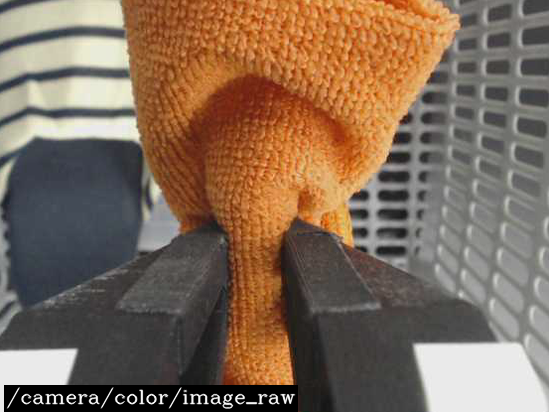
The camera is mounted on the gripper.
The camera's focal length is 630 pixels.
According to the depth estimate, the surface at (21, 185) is 13.5 inches from the camera.
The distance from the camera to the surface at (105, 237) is 13.7 inches.
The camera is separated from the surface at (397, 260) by 19.7 inches.
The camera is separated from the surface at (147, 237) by 15.5 inches.
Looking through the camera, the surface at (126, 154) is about 13.7 inches away.
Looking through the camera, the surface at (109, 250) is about 13.7 inches away.
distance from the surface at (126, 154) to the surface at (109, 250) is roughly 2.1 inches
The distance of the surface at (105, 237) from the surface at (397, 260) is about 9.7 inches.
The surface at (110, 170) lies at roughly 13.6 inches from the camera.
